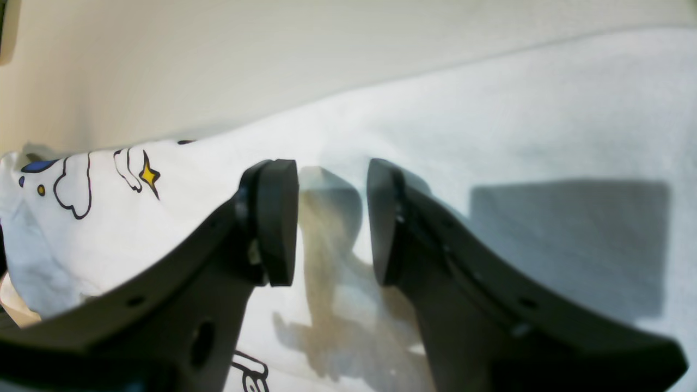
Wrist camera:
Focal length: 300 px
[request] Straight-line distance, point (399, 222) to point (232, 230)?
1) 1.2 inches
2) 2.6 inches
3) 1.8 inches
4) 0.8 inches
[reply] 3
[request] Point (228, 221) — depth?
1) 6.8 inches
2) 3.2 inches
[reply] 2
[request] Which is nearer in depth, point (399, 222) or point (283, 99)?
1) point (399, 222)
2) point (283, 99)
[reply] 1
[request] From the camera's point of view, is point (533, 337) more than 4 inches away?
1) Yes
2) No
[reply] 2
